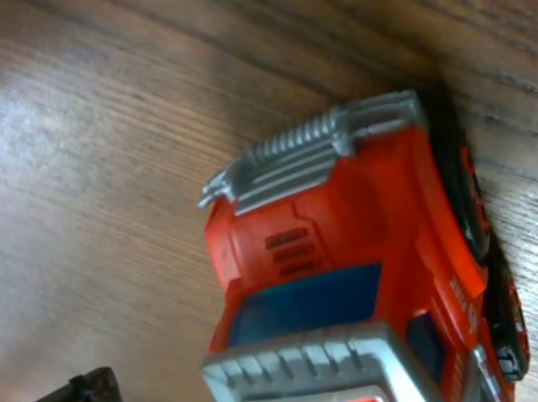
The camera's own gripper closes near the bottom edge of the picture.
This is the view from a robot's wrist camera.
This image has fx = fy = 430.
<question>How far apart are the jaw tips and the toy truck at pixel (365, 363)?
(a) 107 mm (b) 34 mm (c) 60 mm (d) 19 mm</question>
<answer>(b)</answer>
